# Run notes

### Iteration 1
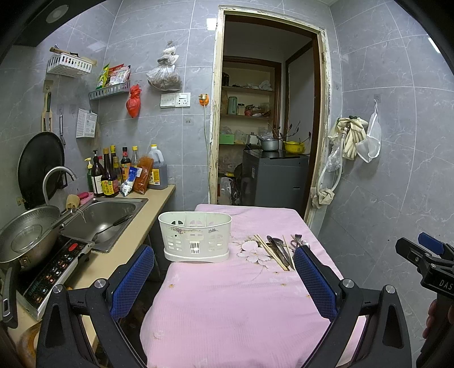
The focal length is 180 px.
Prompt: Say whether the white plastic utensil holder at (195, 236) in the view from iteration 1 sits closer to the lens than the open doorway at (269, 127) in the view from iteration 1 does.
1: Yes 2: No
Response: 1

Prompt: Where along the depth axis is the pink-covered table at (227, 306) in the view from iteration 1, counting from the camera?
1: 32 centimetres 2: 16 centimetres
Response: 1


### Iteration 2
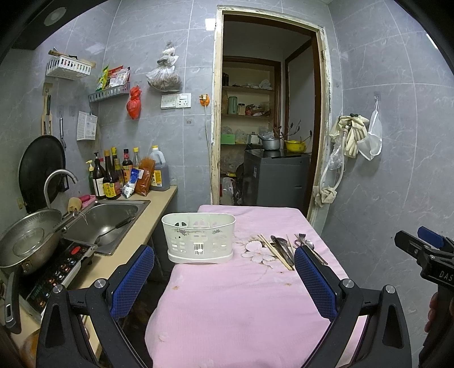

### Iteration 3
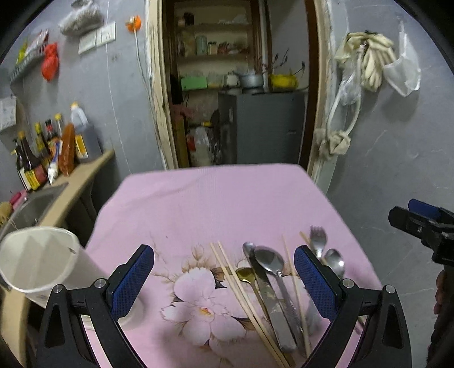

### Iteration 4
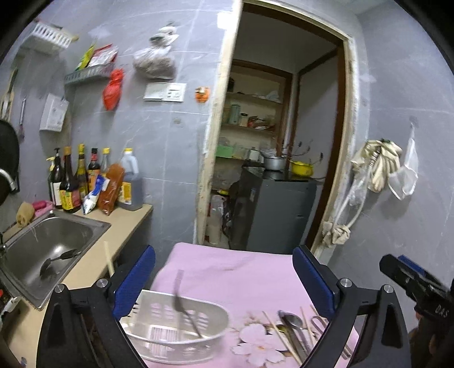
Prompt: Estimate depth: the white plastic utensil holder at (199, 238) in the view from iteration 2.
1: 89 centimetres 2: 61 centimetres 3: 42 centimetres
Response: 3

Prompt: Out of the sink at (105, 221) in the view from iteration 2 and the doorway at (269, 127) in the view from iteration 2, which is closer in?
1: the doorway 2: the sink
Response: 2

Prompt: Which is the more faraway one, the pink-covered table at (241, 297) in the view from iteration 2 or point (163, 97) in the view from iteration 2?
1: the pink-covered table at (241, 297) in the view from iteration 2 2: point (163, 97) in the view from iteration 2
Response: 2

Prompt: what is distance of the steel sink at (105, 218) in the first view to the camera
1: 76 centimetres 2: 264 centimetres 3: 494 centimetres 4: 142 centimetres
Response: 1

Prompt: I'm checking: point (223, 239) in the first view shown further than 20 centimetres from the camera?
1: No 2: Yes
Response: 2

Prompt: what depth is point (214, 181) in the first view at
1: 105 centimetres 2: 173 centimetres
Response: 1

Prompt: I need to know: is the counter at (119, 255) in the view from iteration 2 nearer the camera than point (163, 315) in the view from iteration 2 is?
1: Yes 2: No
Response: 2

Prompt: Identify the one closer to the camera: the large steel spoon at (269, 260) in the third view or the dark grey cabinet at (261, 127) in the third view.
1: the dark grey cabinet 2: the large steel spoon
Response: 2

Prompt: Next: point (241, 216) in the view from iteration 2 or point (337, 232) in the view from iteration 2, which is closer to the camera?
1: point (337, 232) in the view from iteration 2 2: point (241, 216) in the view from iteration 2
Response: 2

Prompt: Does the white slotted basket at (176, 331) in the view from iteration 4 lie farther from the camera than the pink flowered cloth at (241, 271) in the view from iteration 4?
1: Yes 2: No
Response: 2

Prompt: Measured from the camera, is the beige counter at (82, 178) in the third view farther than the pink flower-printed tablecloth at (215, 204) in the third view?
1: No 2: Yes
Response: 2

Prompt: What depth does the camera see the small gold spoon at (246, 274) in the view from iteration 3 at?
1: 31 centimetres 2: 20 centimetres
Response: 2

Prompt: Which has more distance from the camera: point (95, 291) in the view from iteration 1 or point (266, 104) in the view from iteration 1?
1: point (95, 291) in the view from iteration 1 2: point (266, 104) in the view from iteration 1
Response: 2

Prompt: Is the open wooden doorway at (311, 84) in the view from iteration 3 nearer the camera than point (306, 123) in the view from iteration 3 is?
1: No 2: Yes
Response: 2

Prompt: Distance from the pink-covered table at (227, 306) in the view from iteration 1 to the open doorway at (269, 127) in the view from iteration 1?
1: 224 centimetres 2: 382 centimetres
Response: 1

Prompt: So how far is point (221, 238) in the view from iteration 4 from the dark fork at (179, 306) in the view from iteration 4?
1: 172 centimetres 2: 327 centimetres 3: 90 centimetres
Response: 1

